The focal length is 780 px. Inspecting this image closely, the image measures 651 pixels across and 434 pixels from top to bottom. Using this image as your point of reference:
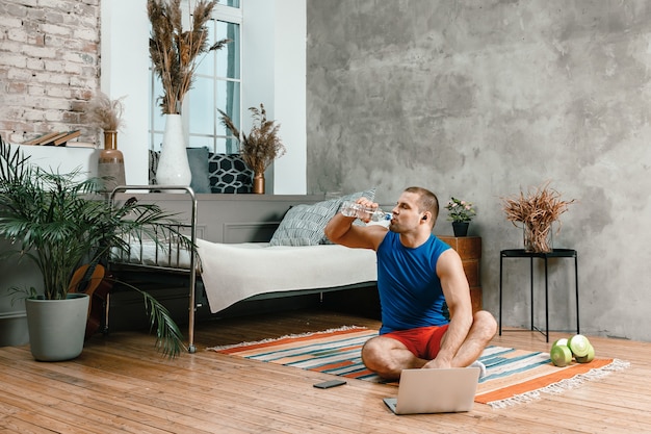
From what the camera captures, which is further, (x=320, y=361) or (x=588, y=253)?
(x=588, y=253)

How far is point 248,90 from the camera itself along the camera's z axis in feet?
20.6

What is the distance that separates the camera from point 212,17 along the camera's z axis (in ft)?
20.3

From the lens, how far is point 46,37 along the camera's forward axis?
472 cm

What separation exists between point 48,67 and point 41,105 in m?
0.24

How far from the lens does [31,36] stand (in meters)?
4.66

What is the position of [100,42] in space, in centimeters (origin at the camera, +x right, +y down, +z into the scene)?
(-143, -111, 497)

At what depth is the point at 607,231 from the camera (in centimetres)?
460

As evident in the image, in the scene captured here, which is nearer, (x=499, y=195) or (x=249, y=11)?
(x=499, y=195)

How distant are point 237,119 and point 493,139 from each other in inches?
86.8

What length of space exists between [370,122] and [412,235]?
2.57m

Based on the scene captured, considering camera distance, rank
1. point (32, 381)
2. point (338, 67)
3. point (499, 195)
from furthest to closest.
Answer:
point (338, 67) → point (499, 195) → point (32, 381)

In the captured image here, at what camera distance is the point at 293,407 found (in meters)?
2.93

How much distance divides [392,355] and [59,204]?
1731 millimetres

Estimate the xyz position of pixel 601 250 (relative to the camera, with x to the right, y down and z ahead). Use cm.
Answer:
(163, 20, 462)

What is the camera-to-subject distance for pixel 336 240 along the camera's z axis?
11.4ft

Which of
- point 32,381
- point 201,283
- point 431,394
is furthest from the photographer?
point 201,283

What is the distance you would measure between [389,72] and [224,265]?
2330mm

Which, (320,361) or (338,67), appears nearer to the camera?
(320,361)

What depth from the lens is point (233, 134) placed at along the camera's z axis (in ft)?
20.1

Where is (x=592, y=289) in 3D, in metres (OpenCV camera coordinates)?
(1.59, 0.43, 4.67)

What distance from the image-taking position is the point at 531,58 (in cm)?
493

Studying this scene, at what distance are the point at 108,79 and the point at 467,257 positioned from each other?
2.54 m
